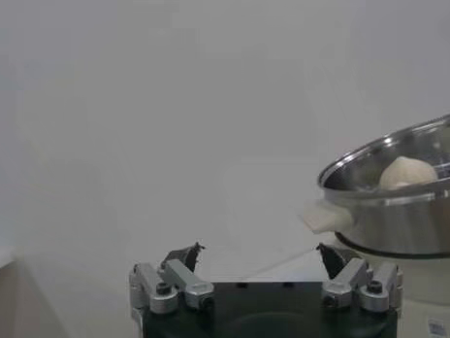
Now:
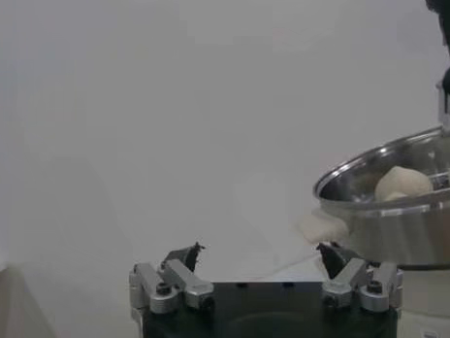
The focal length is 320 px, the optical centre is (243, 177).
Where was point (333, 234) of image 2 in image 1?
[337, 224]
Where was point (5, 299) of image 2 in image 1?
[12, 291]
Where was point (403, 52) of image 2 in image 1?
[408, 43]
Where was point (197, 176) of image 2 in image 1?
[200, 168]
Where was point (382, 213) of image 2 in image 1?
[387, 202]
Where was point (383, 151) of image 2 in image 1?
[388, 141]
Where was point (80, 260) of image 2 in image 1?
[85, 253]
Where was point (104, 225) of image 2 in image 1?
[108, 218]
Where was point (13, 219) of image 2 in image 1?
[18, 213]
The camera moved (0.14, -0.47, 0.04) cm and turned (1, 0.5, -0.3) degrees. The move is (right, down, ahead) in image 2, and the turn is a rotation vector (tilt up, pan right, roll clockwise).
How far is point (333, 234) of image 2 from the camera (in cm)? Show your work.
Match in image 1: (337, 224)
Lens distortion: small
Without the rotation = (337, 224) rotated by (-1, -0.5, 0.3) degrees = (334, 230)
Disparity in y = 230 - 234 = -4 px, too small to triangulate
Depth ≈ 35.4 cm
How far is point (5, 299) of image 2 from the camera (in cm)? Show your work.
Match in image 1: (12, 291)
Lens distortion: small
Without the rotation = (12, 291) rotated by (-1, -0.5, 0.3) degrees = (6, 297)
Disparity in y = 297 - 299 = -2 px, too small to triangulate
Depth ≈ 70.1 cm
